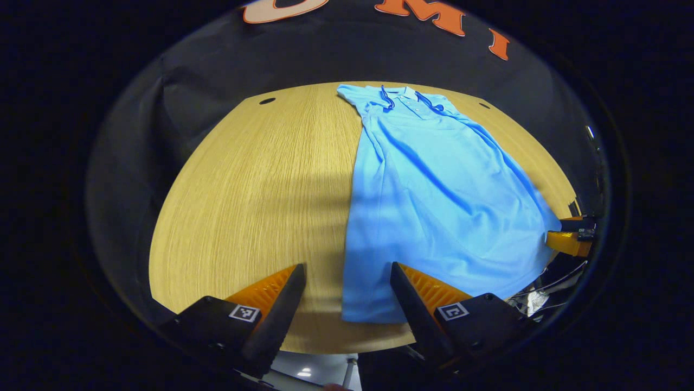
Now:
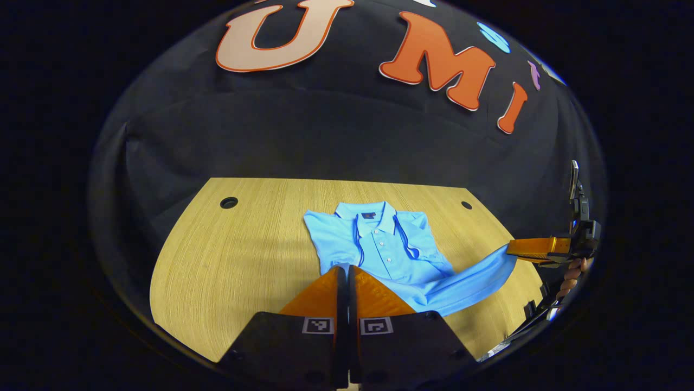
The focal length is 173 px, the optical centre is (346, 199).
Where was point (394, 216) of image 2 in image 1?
[416, 93]
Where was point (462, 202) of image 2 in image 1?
[479, 103]
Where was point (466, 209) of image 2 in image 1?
[485, 108]
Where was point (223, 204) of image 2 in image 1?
[261, 108]
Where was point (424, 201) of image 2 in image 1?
[441, 97]
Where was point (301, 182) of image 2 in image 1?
[329, 87]
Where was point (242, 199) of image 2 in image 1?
[278, 103]
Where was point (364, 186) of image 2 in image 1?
[385, 87]
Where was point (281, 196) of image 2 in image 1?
[313, 95]
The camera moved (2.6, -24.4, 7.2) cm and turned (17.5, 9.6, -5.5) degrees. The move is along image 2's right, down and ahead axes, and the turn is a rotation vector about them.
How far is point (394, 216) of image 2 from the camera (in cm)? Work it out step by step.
Match in image 1: (416, 93)
Lens distortion: too large to triangulate
Depth by eye ≈ 46.5 cm
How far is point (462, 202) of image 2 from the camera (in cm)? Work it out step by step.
Match in image 1: (479, 103)
Lens distortion: too large to triangulate
Depth by eye ≈ 60.3 cm
